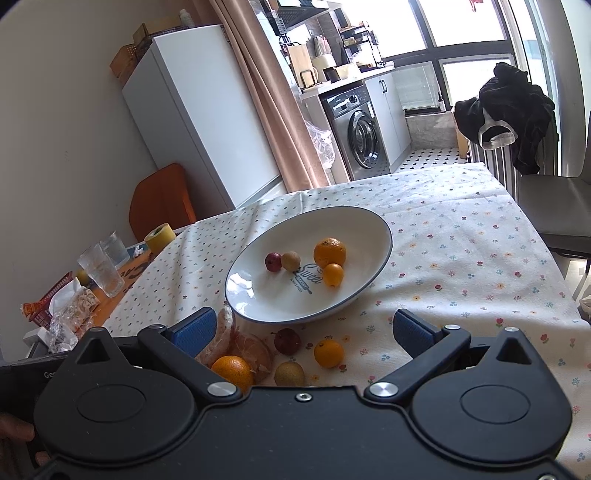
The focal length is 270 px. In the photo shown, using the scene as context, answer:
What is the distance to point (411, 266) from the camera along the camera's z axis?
295mm

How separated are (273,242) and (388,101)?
2373mm

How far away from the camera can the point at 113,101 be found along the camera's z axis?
110.4 centimetres

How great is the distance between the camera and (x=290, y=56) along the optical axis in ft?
4.723

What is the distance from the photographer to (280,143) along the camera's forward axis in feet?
4.281

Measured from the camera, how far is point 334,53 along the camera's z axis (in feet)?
7.748

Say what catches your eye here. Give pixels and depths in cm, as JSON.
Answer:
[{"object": "red fruit", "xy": [287, 339], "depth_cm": 25.6}, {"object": "white oval plate", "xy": [372, 235], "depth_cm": 32.8}, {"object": "brownish fruit", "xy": [288, 372], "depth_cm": 21.6}]

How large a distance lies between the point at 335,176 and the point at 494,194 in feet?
4.649

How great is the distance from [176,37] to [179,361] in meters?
1.299

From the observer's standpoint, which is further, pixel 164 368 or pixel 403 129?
pixel 403 129

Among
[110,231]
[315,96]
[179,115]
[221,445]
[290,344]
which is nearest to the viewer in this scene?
[221,445]

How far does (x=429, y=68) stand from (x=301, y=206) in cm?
259.7

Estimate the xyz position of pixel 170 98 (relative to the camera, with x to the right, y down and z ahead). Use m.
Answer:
(-0.566, -0.617, 0.949)

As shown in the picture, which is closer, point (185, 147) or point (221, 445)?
point (221, 445)

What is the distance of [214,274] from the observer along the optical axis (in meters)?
0.444

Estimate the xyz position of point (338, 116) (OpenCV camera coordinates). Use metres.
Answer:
(0.228, -0.831, 1.658)

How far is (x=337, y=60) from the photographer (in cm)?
239.4

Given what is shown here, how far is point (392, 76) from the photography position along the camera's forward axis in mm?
2293
